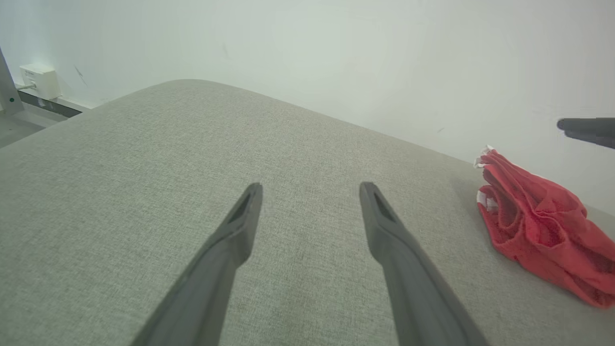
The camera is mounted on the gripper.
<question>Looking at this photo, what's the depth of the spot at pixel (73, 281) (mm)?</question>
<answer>152 mm</answer>
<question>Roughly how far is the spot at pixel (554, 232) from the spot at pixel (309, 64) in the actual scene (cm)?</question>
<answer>55.0 cm</answer>
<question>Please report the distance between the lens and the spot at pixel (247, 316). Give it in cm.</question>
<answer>15.9 cm</answer>
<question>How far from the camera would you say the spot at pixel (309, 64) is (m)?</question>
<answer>0.599 m</answer>
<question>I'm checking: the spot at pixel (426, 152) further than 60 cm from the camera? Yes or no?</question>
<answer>no</answer>
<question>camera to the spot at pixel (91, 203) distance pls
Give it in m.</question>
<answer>0.197 m</answer>
